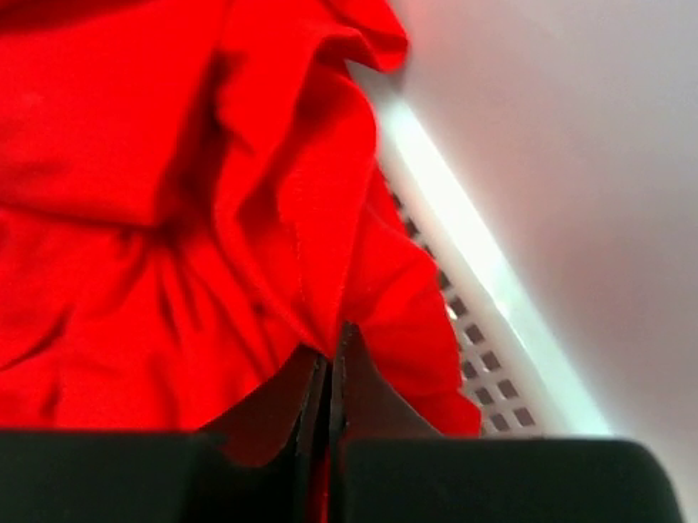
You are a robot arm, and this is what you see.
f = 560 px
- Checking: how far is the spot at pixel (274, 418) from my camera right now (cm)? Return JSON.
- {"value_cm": 8.4}
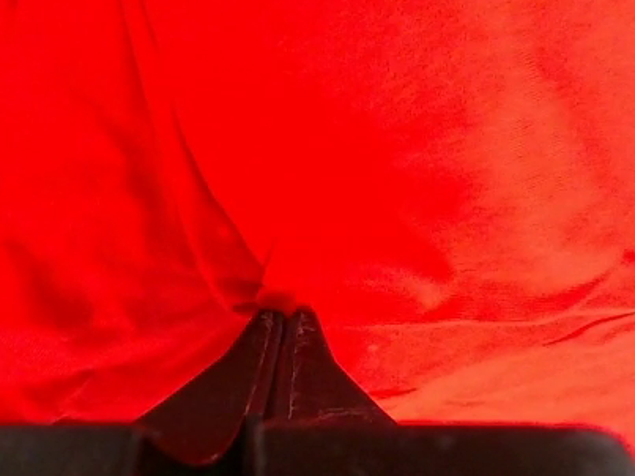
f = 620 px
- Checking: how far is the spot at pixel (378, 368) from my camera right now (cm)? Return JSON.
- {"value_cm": 18.6}
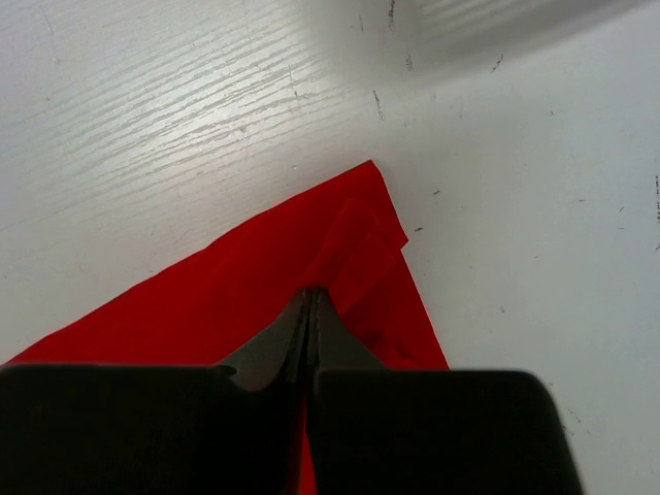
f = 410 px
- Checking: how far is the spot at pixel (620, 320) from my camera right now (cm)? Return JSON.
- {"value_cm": 25.2}
